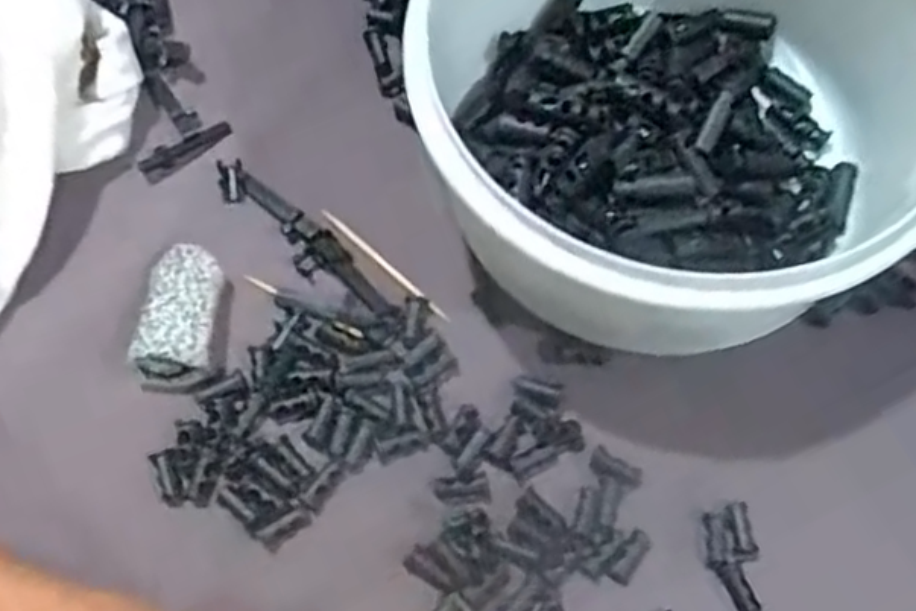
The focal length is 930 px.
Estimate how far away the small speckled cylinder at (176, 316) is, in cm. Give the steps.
Opposite edges: (187, 243), (168, 389)
Actual size ~ 4.9 cm
Apparent size = sqrt((187 - 168)**2 + (389 - 243)**2) = 147 px
Depth = focal length * actual size / apparent size = 930 * 4.9 / 147 = 31.0 cm
